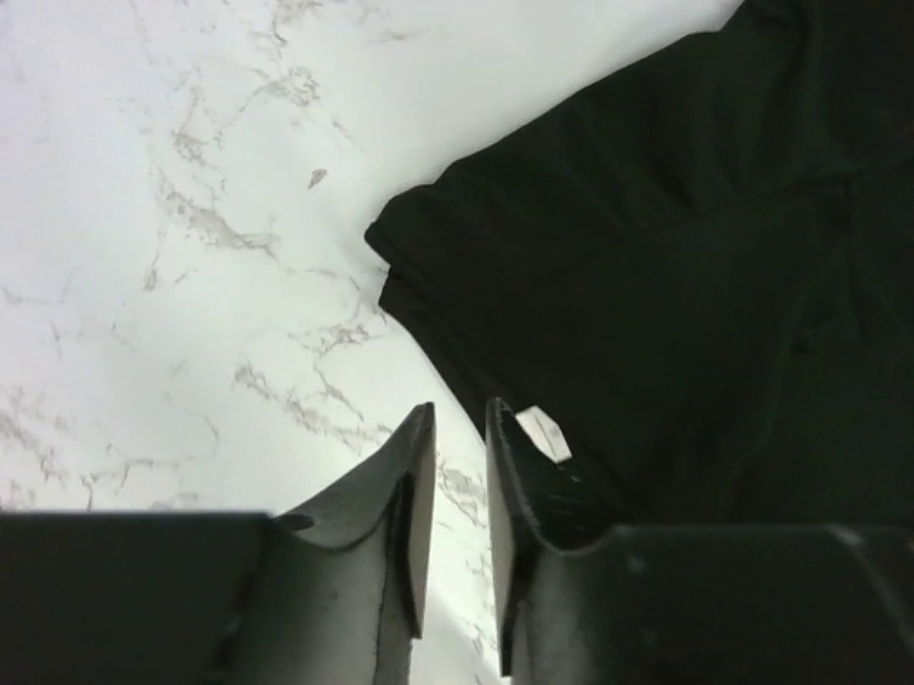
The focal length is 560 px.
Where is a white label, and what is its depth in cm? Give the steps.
Position in the image: (544, 431)
Edges: (528, 410), (564, 459)
Apparent size = √((564 − 528)² + (459 − 410)²) = 61 px
True size ≈ 3.1 cm
Depth = focal length × true size ÷ apparent size = 560 × 3.1 ÷ 61 = 28.5 cm
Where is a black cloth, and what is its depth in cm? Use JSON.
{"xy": [671, 267], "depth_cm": 25.5}
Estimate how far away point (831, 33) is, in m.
0.228
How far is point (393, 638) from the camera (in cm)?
9.0
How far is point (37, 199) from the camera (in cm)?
30.5
